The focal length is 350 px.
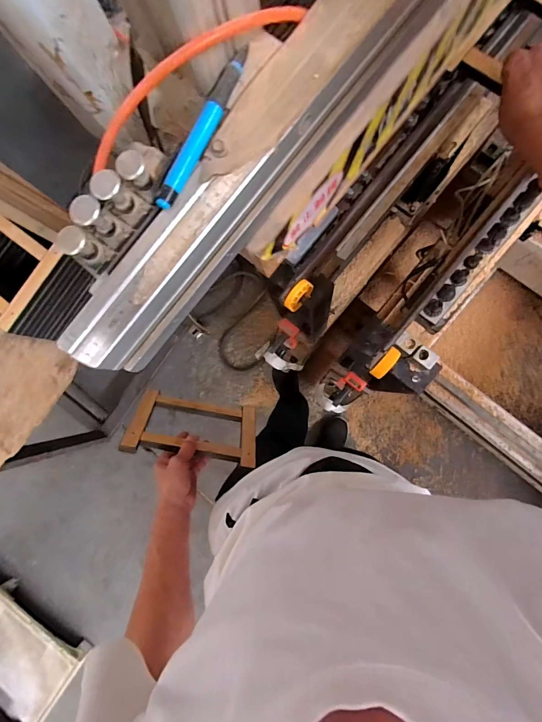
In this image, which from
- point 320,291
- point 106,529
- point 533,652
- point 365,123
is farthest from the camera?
point 106,529

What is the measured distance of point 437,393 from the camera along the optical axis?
1.14 m

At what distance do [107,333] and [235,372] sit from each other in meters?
1.28

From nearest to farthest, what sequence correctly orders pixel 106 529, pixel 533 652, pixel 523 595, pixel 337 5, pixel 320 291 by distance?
pixel 533 652
pixel 523 595
pixel 337 5
pixel 320 291
pixel 106 529

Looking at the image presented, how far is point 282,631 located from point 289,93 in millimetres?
350

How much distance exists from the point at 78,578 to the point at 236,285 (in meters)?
1.60

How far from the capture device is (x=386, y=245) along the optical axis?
976 mm

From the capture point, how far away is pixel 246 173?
0.25 metres

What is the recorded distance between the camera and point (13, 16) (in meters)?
0.55

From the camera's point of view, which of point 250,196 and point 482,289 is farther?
point 482,289

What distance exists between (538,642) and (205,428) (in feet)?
4.76

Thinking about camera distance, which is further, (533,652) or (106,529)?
(106,529)

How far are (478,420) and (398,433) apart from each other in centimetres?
35.6

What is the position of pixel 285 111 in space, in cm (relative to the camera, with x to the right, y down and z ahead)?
(1.0, -17.6, 24.6)

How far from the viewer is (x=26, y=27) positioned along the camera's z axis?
572 mm

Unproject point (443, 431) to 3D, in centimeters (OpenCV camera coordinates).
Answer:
(69.8, 28.4, 141.3)

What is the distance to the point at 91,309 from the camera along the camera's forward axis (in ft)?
0.84

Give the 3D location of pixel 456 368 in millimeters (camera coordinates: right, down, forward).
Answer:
(769, 31, 1446)

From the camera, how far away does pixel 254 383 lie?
1.54m

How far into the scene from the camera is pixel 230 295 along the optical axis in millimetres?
1589

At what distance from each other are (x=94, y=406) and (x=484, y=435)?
1559 millimetres

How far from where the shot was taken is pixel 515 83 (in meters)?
0.40
